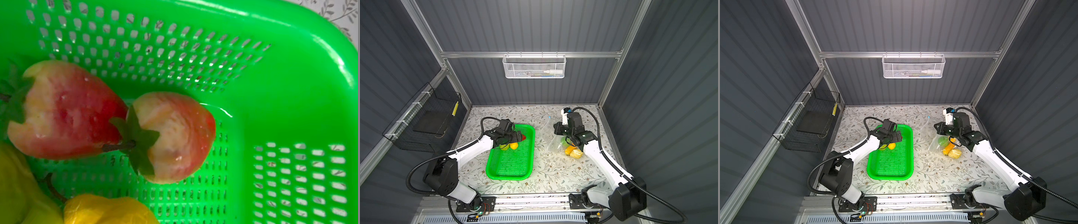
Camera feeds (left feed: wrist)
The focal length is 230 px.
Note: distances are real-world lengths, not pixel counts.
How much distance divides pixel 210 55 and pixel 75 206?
11.9 cm

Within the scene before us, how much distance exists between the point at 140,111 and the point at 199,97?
7.2 cm

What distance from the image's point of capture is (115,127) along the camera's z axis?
0.500 feet

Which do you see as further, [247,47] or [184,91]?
[184,91]

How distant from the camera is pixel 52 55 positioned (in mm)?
137

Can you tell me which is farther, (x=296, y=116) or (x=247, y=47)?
(x=296, y=116)

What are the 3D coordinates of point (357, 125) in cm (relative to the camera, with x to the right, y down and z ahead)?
(10.5, 0.7, 14.2)

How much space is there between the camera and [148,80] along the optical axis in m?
0.17

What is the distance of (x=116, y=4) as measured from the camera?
0.344 ft

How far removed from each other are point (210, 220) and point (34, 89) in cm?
16.3

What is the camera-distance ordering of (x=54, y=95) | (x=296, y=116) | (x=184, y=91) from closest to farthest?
(x=54, y=95)
(x=296, y=116)
(x=184, y=91)

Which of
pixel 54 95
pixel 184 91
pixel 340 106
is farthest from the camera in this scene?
pixel 184 91

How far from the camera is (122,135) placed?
0.15 m

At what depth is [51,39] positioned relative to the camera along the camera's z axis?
12.5 cm

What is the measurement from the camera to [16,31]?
111mm

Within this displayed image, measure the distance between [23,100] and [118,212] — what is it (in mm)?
80

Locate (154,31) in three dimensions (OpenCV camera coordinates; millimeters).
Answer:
(-13, -40, 123)

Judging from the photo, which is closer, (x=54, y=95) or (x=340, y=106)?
(x=54, y=95)

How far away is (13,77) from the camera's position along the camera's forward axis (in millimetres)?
129

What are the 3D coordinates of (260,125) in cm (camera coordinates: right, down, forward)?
(6.8, 1.1, 19.7)

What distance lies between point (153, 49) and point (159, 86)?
44mm

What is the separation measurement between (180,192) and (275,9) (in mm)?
141

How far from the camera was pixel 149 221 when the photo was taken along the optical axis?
5.54 inches
